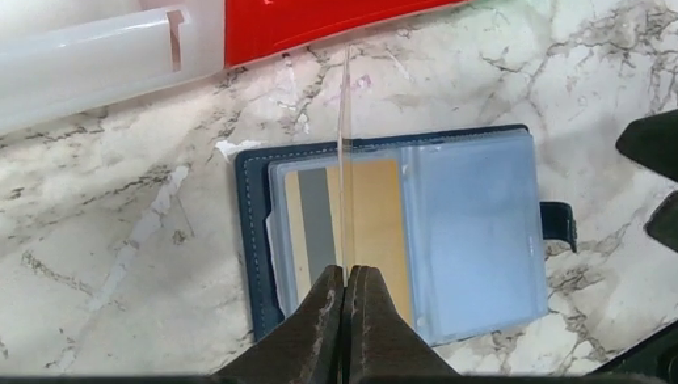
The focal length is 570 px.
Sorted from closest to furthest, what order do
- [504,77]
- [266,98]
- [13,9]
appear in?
[13,9], [266,98], [504,77]

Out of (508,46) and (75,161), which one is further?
(508,46)

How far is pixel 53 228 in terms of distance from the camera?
198 millimetres

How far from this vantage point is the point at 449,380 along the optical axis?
0.108 ft

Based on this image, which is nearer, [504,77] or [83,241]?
[83,241]

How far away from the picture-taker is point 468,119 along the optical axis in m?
0.283

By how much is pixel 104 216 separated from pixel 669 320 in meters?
0.364

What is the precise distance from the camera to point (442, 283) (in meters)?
0.263

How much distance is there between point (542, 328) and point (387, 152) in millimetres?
149

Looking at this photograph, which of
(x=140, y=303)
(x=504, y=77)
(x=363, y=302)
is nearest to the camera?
(x=363, y=302)

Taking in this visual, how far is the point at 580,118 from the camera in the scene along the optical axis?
1.061 feet

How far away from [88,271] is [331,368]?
0.150m

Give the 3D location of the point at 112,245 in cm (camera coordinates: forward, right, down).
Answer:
(20.7, -8.0, 1.9)

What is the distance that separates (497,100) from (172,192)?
6.69 inches

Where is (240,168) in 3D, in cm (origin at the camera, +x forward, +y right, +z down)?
(22.3, -3.7, -0.9)

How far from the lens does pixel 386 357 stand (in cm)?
8.5

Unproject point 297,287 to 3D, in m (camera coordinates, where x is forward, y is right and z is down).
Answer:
(0.228, -0.016, 0.038)

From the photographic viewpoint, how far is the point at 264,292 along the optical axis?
0.227 metres

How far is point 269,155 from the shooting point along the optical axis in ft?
0.749

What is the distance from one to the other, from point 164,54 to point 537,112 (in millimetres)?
207

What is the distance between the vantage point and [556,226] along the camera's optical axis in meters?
0.285

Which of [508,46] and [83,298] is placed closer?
[83,298]

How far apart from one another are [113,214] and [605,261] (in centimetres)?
28.0
